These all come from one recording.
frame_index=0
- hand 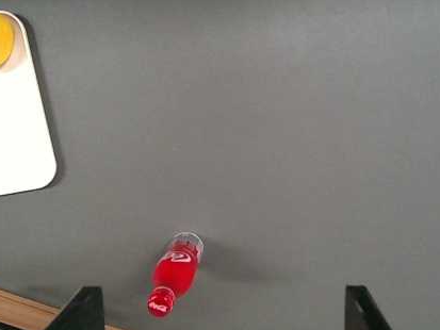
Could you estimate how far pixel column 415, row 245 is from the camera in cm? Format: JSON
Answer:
{"value_cm": 62.7}
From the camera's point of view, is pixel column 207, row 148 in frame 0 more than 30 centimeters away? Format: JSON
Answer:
{"value": true}
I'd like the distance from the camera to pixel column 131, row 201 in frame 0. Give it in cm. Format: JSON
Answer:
{"value_cm": 64.3}
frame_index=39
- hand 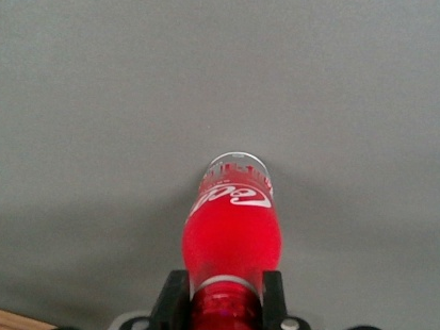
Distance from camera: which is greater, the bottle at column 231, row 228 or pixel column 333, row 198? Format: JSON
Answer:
{"value": "pixel column 333, row 198"}
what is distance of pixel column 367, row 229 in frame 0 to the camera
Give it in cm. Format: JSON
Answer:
{"value_cm": 62.8}
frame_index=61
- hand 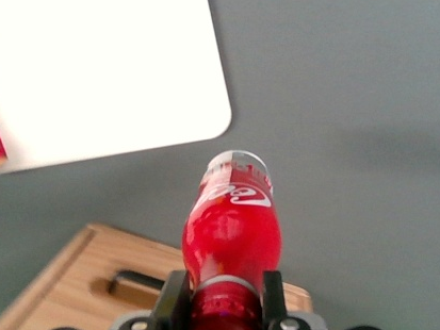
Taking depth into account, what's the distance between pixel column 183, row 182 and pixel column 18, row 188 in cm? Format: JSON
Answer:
{"value_cm": 23.6}
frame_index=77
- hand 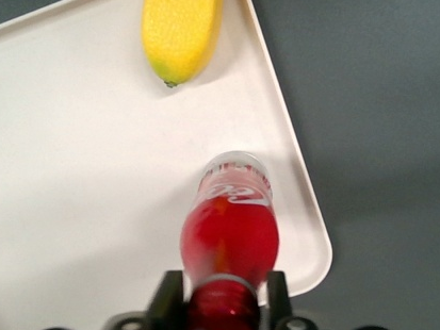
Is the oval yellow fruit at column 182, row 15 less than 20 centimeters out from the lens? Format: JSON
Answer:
{"value": false}
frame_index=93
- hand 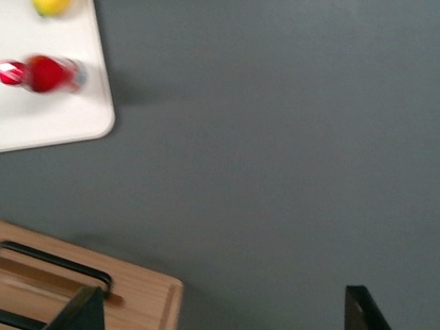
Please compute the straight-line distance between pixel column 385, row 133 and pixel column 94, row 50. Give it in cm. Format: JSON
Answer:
{"value_cm": 47.9}
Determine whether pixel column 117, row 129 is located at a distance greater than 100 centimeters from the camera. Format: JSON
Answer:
{"value": false}
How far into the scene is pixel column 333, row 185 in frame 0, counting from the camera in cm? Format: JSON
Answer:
{"value_cm": 62.2}
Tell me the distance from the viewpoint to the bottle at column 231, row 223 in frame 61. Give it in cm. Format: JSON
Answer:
{"value_cm": 19.6}
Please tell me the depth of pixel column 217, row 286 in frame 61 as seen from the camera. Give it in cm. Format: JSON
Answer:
{"value_cm": 15.2}
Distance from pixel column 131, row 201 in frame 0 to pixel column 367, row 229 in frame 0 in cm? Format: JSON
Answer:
{"value_cm": 36.7}
